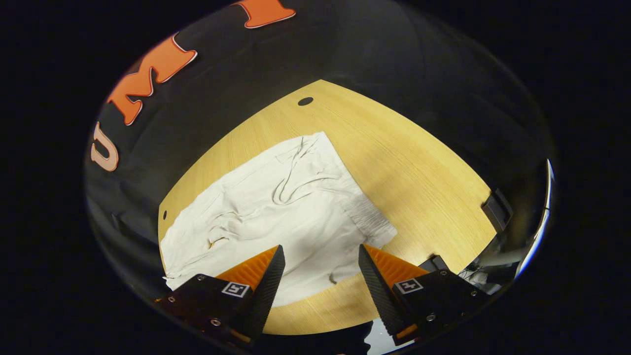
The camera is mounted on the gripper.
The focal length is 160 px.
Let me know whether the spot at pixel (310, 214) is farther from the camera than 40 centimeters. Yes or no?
no
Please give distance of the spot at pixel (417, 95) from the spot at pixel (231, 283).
They're about 68.3 centimeters apart.
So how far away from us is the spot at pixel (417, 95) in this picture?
38.1 centimeters, roughly.
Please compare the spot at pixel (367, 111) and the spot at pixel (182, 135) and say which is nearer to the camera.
The spot at pixel (367, 111) is closer to the camera.
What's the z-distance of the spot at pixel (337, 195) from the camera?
It's 25.6 centimeters away.
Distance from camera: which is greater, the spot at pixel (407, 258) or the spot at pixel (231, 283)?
The spot at pixel (407, 258), it's more distant.
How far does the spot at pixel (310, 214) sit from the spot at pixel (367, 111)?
Estimated: 30.9 centimeters.
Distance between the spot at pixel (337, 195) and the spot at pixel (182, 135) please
The distance is about 55.0 centimeters.
